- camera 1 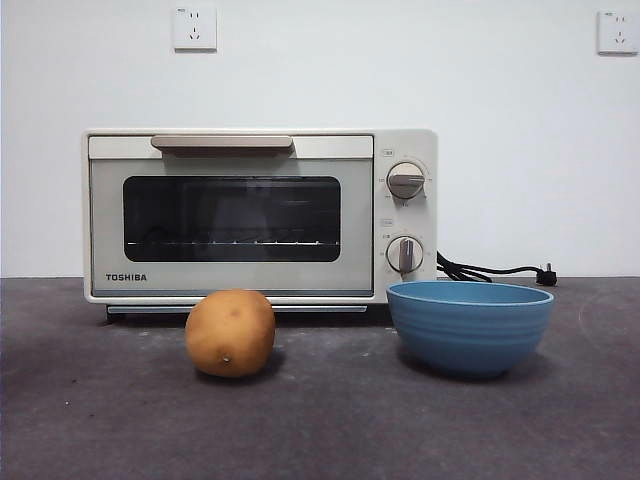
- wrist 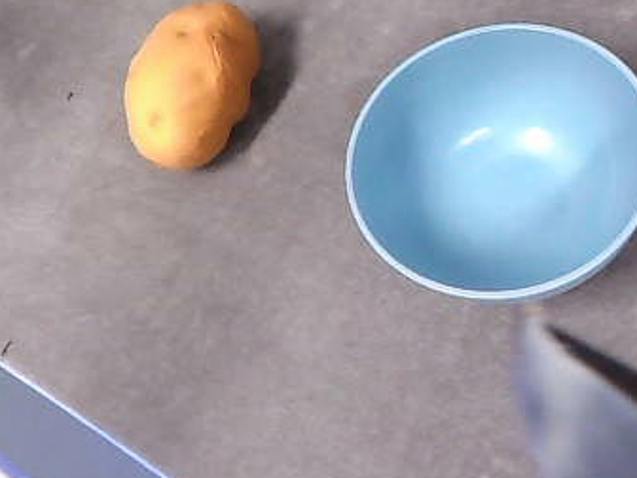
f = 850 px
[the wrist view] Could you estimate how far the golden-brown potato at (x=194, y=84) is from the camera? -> 43.1 centimeters
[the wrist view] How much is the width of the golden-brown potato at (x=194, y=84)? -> 6.7 centimeters
